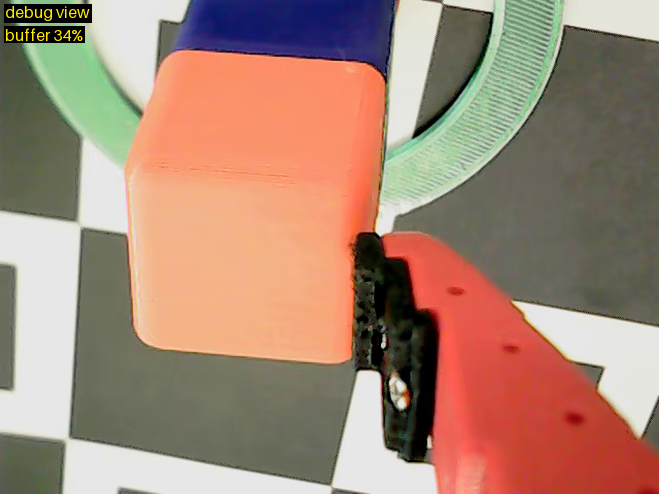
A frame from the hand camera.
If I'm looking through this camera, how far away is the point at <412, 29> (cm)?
9.5
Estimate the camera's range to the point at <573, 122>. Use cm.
9.7
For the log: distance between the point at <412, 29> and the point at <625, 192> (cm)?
4.1
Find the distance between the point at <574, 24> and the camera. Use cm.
9.1
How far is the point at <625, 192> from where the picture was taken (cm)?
10.2
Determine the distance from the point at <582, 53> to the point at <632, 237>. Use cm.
3.1
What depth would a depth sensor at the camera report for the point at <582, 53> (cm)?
9.2
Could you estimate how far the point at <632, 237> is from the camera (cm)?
10.5
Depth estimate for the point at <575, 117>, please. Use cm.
9.7
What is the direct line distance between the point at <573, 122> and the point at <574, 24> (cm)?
1.4
